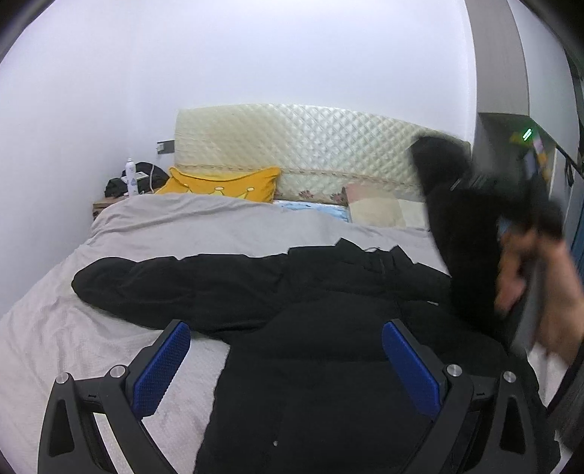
**Looking at this photo, what's the depth of pixel [392, 298]? Use centimeters. Tell me briefly.**
43.5 cm, roughly.

**Pixel [205, 129] — depth? Use centimeters. Tell me briefly.**
About 111.2 cm from the camera.

**How far away does pixel [107, 171] sit from the point where this was shot? Use centimeters. Answer in a sentence.**
It's 108.3 cm away.

**Tell me the distance from the viewpoint to pixel [386, 366]. Use centimeters. Answer in a sentence.**
It's 27.1 cm away.

**At what distance from the camera does pixel [375, 255] appear? Use centimeters. Tell me briefly.**
About 56.5 cm from the camera.

**What is the distance between the camera and pixel [332, 101]? Use centimeters. Tell me briefly.**
Roughly 107.5 cm from the viewpoint.

**depth of pixel [225, 236]
Use centimeters. Tell me briefly.**
About 70.5 cm from the camera.

